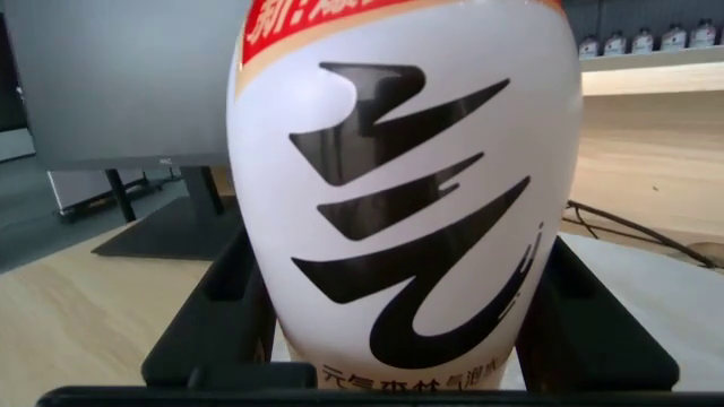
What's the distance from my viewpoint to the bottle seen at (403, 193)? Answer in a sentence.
It's 5.9 centimetres away.
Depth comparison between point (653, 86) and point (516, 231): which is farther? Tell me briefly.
Point (653, 86), I'd say.
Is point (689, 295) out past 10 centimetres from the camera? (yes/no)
Yes
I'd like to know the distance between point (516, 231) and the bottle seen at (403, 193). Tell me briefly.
Just about 2.3 centimetres.
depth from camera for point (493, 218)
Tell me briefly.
Approximately 6.3 centimetres.
